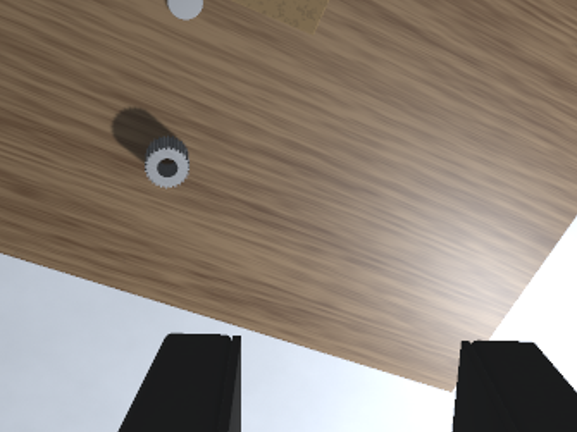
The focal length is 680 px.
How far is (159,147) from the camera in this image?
400 mm

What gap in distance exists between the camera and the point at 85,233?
437 millimetres

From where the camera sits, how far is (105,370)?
490 millimetres

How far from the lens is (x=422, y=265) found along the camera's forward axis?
49.3 cm

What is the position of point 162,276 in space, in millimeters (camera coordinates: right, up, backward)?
(-85, -41, -461)

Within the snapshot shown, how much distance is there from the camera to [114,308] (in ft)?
1.532

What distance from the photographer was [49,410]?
19.58 inches

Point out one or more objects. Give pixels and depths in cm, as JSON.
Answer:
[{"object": "coin", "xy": [185, 0], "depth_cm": 37.9}, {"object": "gear", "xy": [171, 169], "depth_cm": 41.7}]

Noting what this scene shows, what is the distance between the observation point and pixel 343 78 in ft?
1.370

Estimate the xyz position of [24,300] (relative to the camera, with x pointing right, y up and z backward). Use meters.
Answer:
(-0.175, -0.056, -0.452)

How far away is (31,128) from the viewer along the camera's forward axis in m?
0.400
